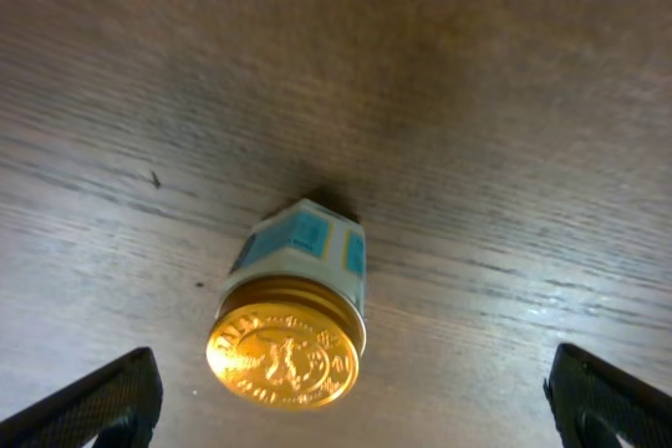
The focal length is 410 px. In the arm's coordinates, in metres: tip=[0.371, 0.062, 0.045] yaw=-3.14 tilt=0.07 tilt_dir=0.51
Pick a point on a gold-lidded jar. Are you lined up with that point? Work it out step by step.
Gold-lidded jar: pixel (286, 341)
Spot straight below the gripper: (355, 350)
Gap right in the image: about -0.016 m
Gap up in the image: about 0.003 m
Image right, in the arm's axes = (cos(yaw), sin(yaw)) = (cos(-3.14), sin(-3.14)) = (-1.000, -0.002)
Image up, in the arm's axes = (-sin(yaw), cos(yaw)) = (0.002, -1.000)
Move = gap right * image right + gap up * image up = -0.016 * (-1.000, -0.002) + 0.003 * (0.002, -1.000) = (0.016, -0.003) m
Target = tip + move = (0.371, 0.062) + (0.016, -0.003) = (0.387, 0.059) m
Distance to move = sqrt(0.016^2 + (-0.003)^2) = 0.016 m
Lined up (within 0.02 m)? 0.016 < 0.02, so yes
